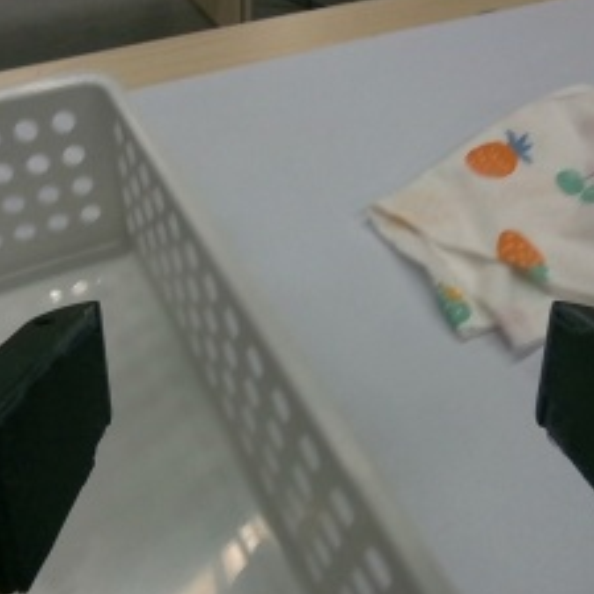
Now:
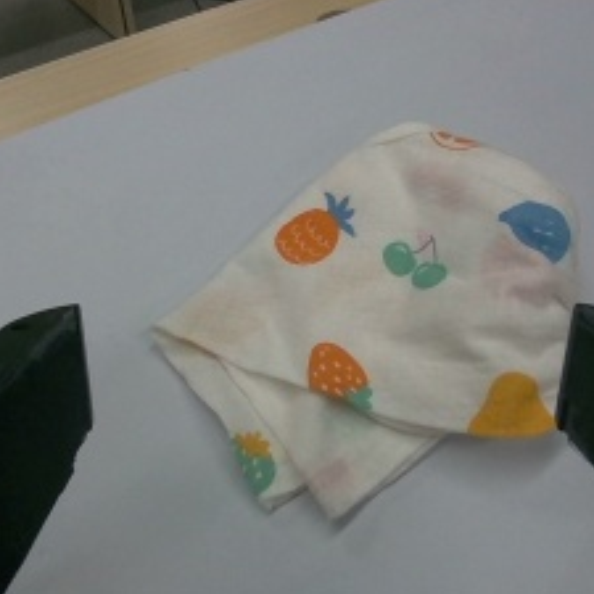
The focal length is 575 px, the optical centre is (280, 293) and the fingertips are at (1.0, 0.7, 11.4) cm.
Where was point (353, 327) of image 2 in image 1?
[532, 224]
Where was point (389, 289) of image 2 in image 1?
[562, 201]
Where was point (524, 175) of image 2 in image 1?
out of view
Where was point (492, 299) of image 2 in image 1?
out of view
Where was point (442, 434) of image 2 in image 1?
out of view
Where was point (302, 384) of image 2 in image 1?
[491, 256]
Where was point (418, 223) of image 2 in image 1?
[588, 157]
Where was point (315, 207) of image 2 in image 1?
[497, 140]
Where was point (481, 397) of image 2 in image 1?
out of view
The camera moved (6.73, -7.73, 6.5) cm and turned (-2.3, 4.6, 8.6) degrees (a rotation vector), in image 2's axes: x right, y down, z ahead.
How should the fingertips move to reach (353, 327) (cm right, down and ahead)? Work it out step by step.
Match in image 1: (532, 224)
Lens distortion: small
Corrected for the turn = (532, 224) rotated by (2.3, -4.6, -8.6) degrees = (466, 170)
Parallax in y = 170 - 327 = -157 px
Pixels from centre = 170 - 293 = -123 px
Depth = (focal length * move down - pixels from centre * move ahead) / parallax = (575 * (-7.73) - (-123) * 6.5) / (-157) = (-4444.75 - (-799.5)) / (-157) = -3645.25 / (-157) = 23.2 cm
Right of the camera = (x - centre x) * depth / focal length = (353 - 280) * 23.2 / 575 = 2.9 cm
Down from the camera = (y - centre y) * depth / focal length = (327 - 293) * 23.2 / 575 = 1.4 cm
From the fingertips = (right, down, depth) - fingertips = (2.9, 1.4, 23.2) - (1.0, 0.7, 11.4) = (1.9, 0.7, 11.8) cm
Would closing now pinch that exact spot? no
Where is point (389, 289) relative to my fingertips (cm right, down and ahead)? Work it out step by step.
Match in image 1: (562, 201)
Lens distortion: small
Corrected for the turn = (562, 201) rotated by (2.3, -4.6, -8.6) degrees = (491, 144)
Parallax in y = 144 - 289 = -145 px
Pixels from centre = 144 - 293 = -149 px
Depth = (focal length * move down - pixels from centre * move ahead) / parallax = (575 * (-7.73) - (-149) * 6.5) / (-145) = (-4444.75 - (-968.5)) / (-145) = -3476.25 / (-145) = 24.0 cm
Right of the camera = (x - centre x) * depth / focal length = (389 - 280) * 24.0 / 575 = 4.5 cm
Down from the camera = (y - centre y) * depth / focal length = (289 - 293) * 24.0 / 575 = -0.2 cm
From the fingertips = (right, down, depth) - fingertips = (4.5, -0.2, 24.0) - (1.0, 0.7, 11.4) = (3.5, -0.9, 12.6) cm
Would closing now pinch that exact spot? no
